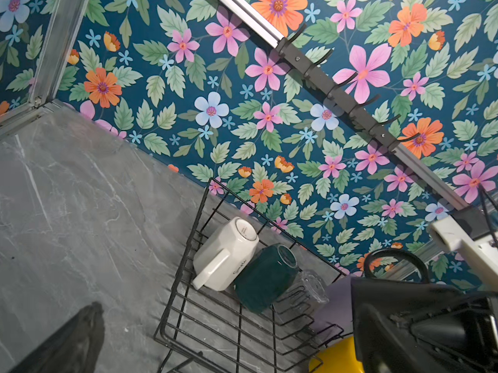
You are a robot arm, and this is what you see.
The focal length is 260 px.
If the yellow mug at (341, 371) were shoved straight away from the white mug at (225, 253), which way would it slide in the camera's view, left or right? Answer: right
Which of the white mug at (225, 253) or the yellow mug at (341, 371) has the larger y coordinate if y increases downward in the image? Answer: the yellow mug
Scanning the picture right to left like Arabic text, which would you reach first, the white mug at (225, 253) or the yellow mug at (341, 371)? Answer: the yellow mug
